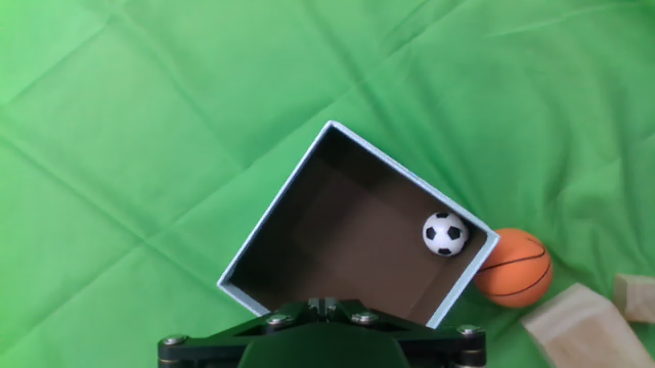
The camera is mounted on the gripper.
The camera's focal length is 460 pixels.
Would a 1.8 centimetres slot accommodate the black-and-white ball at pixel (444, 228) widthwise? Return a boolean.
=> False
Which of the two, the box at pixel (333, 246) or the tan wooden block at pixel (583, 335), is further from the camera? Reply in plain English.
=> I think the box.
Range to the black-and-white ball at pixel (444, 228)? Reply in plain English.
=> About 35.7 centimetres.
